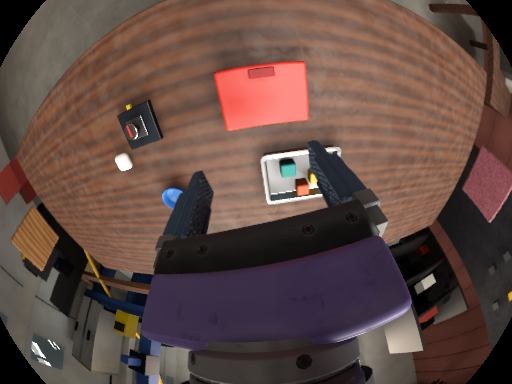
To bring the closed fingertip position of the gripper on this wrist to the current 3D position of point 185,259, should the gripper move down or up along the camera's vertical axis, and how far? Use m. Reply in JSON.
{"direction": "down", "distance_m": 0.049}

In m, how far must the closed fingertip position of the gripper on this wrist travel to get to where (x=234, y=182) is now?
0.351

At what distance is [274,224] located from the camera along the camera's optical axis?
2.63 inches

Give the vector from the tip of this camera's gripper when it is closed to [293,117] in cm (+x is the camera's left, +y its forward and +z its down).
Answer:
(-7.8, 17.8, -13.5)

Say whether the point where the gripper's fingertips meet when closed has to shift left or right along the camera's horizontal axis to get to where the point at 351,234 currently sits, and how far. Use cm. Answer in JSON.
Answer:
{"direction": "right", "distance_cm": 3.3}

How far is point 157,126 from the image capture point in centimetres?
35.6

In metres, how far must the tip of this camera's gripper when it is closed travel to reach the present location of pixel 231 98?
0.224

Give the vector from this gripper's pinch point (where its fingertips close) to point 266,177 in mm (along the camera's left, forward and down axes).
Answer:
(-27, 297, -17)

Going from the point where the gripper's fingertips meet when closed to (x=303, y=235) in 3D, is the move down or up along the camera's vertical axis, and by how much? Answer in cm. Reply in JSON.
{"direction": "down", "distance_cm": 3.7}

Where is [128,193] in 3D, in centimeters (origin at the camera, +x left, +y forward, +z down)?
(45.8, 49.8, 0.5)

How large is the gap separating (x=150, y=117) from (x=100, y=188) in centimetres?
41.0

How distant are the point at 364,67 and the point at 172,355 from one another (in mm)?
6315

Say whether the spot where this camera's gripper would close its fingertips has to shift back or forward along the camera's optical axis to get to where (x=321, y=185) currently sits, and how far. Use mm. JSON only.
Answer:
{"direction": "back", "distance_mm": 28}

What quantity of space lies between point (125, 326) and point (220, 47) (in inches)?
127.65

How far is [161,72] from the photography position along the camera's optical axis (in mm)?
283

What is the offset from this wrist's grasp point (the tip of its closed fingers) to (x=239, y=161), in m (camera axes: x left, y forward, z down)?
(0.045, 0.302, -0.061)

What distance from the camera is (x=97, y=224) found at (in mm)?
610

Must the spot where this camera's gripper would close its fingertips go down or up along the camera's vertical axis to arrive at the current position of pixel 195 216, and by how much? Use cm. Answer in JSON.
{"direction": "down", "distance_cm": 3.9}

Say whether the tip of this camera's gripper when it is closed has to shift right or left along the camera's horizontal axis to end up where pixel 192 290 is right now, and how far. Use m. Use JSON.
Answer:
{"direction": "left", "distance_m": 0.023}

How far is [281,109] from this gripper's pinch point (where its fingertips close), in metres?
0.227
